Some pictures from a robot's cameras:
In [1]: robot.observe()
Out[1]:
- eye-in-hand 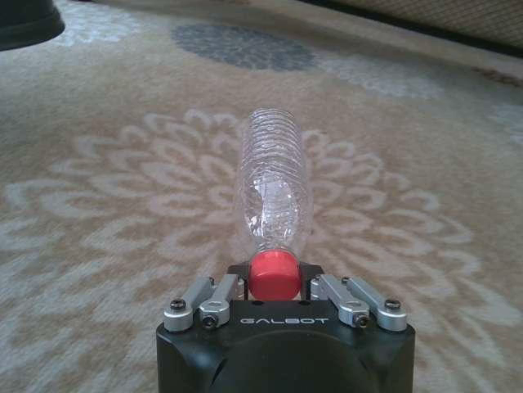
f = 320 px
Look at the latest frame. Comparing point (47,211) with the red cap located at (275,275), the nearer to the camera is the red cap located at (275,275).
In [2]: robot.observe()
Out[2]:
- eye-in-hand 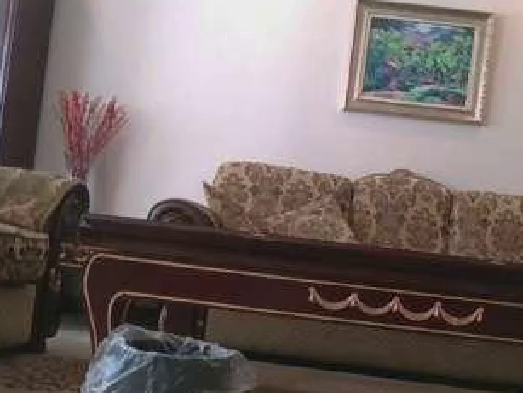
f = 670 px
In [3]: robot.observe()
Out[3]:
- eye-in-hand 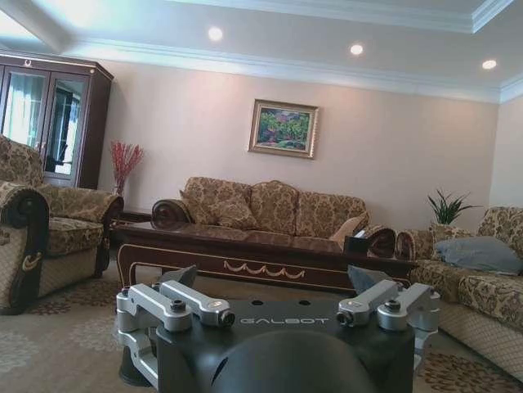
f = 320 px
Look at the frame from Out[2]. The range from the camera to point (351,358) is 2.807 m.
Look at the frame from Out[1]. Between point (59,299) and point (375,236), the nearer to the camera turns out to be point (59,299).
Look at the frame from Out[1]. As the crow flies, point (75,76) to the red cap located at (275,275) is 0.476 m.
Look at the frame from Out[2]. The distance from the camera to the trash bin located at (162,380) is 1.153 m.
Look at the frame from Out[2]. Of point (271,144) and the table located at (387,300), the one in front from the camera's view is the table located at (387,300).
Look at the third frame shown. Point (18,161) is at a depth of 2.292 m.
